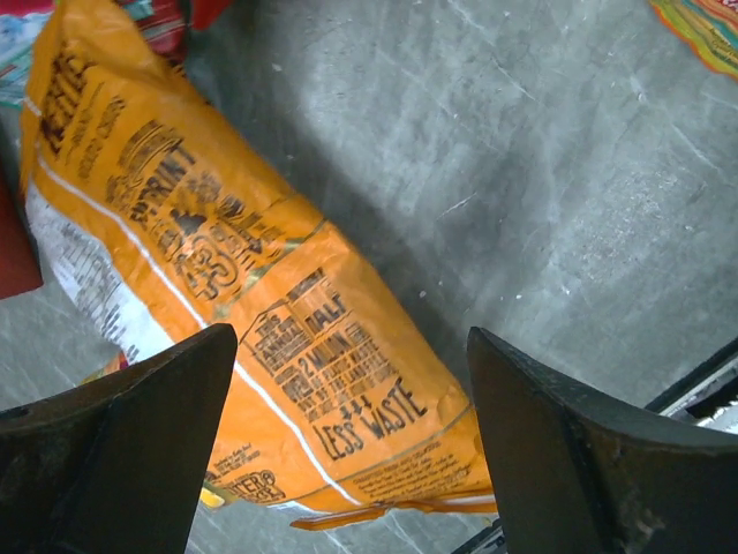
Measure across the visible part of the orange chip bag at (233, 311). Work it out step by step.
Actual size ≈ 27.3 cm
Opposite edges: (34, 44), (384, 514)
Apparent size = √((384 − 34)² + (514 − 44)²) = 586 px
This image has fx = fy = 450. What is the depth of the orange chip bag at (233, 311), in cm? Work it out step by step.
Depth = focal length × actual size ÷ apparent size = 450 × 27.3 ÷ 586 = 21.0 cm
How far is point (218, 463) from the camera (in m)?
0.247
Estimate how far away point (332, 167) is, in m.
0.206
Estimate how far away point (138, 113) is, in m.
0.170
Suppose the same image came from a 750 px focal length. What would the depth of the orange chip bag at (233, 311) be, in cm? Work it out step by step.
Depth = focal length × actual size ÷ apparent size = 750 × 27.3 ÷ 586 = 34.9 cm
